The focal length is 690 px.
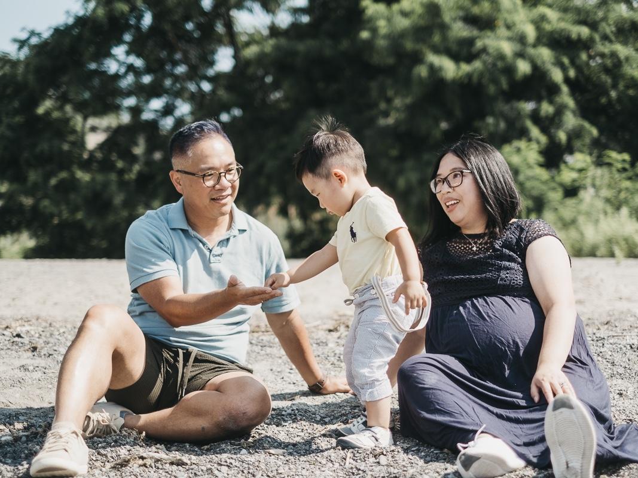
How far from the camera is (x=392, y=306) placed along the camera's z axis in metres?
2.90

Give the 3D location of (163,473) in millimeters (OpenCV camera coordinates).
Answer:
(-581, 877, 2574)

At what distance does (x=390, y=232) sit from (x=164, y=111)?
43.7 ft

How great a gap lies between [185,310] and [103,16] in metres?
13.0

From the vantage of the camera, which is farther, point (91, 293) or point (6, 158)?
point (6, 158)

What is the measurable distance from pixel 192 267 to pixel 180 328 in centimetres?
29

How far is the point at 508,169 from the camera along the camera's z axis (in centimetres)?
307

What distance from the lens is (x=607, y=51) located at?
1268 centimetres

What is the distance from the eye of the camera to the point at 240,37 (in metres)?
15.5

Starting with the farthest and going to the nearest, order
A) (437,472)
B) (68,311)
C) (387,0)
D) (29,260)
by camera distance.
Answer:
(387,0) > (29,260) > (68,311) > (437,472)

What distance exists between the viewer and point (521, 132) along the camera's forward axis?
12.7 metres

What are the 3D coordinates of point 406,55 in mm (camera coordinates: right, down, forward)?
(1611, -3380, 12632)

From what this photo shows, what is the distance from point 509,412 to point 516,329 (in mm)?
336

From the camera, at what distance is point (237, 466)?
105 inches

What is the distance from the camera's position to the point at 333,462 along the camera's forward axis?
2658mm

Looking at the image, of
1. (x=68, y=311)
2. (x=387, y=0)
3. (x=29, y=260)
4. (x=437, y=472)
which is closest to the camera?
(x=437, y=472)

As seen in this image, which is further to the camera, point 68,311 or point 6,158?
point 6,158

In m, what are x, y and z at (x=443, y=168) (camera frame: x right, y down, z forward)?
(0.55, -0.31, 3.00)

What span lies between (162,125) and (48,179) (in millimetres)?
2731

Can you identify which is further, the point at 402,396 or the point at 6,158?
the point at 6,158

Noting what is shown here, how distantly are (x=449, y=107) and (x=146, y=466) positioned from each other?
1088 cm

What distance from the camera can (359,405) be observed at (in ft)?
11.7

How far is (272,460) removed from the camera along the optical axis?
272 cm
